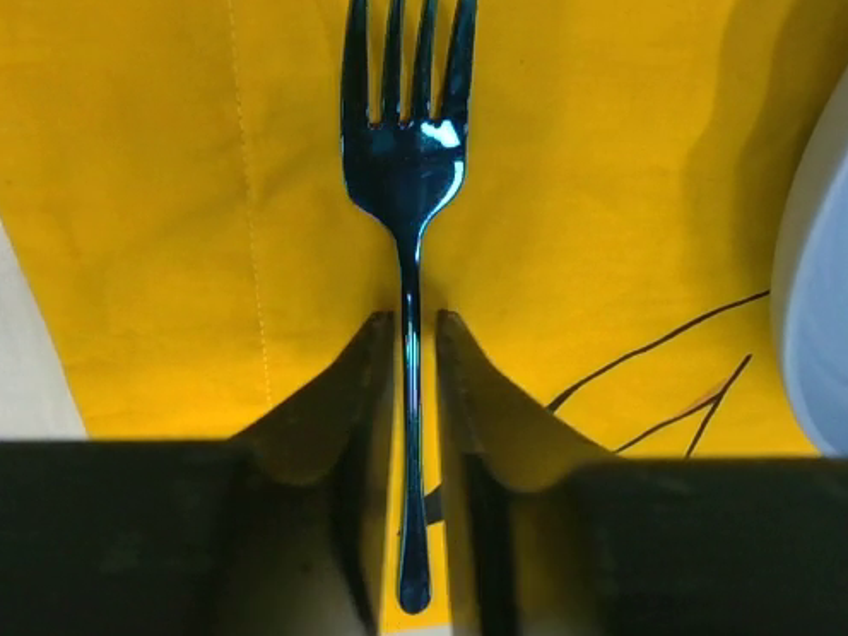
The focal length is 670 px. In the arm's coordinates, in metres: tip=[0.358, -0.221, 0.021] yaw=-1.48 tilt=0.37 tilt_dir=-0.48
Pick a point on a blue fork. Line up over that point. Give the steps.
Blue fork: pixel (402, 161)
Spot straight below the gripper: (413, 326)
Error right in the image ≈ -0.002 m
Error up in the image ≈ 0.042 m
Image right, in the arm's axes = (cos(yaw), sin(yaw)) = (cos(-1.48), sin(-1.48)) = (0.091, -0.996)
Image up, in the arm's axes = (-sin(yaw), cos(yaw)) = (0.996, 0.091)
Move = error right × image right + error up × image up = -0.002 × (0.091, -0.996) + 0.042 × (0.996, 0.091) = (0.042, 0.006) m
New position = tip + move = (0.358, -0.221) + (0.042, 0.006) = (0.400, -0.215) m
Distance to move = √(0.042² + 0.006²) = 0.042 m
Lined up to begin with (within 0.02 m)? 0.042 ≥ 0.02, so no
